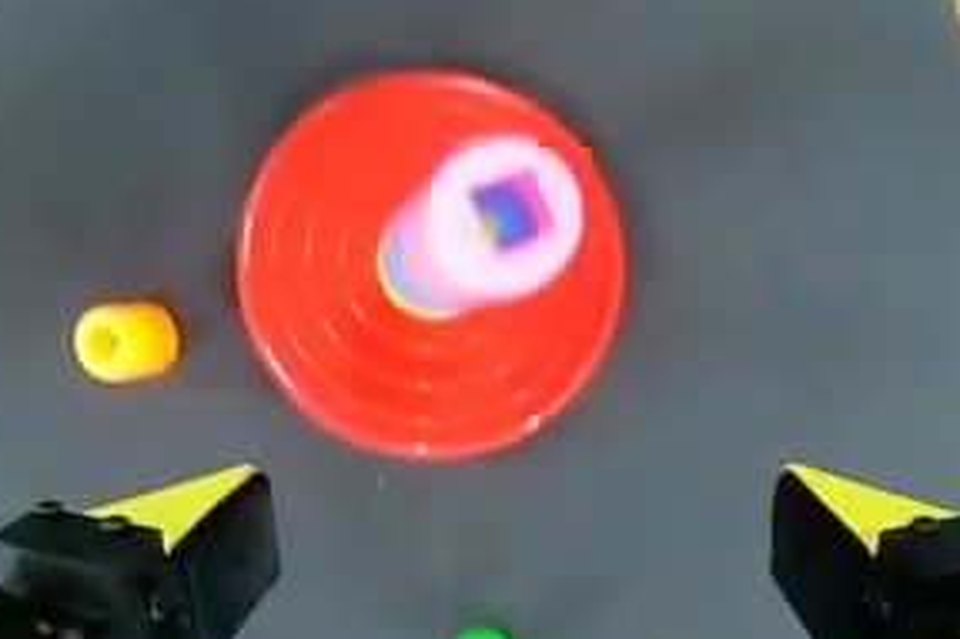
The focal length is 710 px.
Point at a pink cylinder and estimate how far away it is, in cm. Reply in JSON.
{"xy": [493, 229], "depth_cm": 15.9}
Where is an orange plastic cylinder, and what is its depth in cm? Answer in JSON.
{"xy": [128, 339], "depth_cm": 23.6}
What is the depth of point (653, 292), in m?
0.342
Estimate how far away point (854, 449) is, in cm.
36.1
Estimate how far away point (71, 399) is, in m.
0.272
